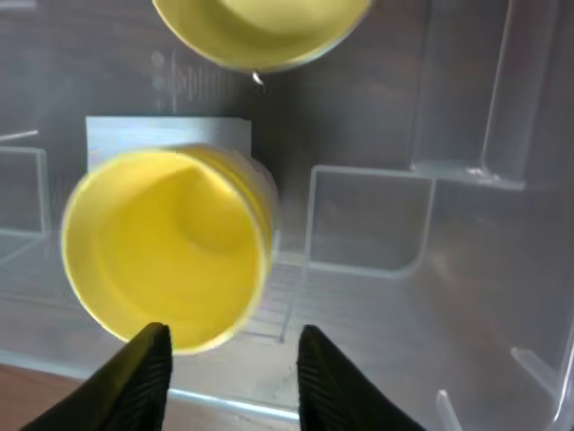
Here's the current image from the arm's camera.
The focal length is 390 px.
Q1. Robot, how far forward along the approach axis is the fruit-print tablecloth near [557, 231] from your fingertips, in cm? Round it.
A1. I can't see the fruit-print tablecloth here.

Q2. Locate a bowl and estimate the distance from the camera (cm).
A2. [257, 29], 23 cm

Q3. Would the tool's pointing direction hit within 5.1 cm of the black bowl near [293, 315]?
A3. I can't answer that: there isn't a black bowl in the photo.

